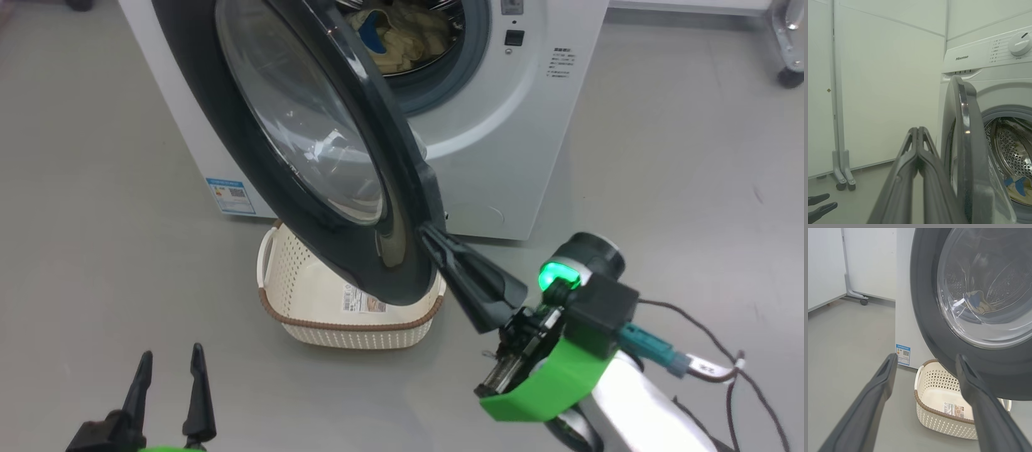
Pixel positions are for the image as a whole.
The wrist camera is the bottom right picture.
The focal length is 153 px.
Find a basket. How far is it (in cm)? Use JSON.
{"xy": [938, 420], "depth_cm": 42.8}
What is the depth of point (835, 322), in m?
1.011
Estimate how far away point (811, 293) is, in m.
0.961
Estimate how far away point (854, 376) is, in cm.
66.2
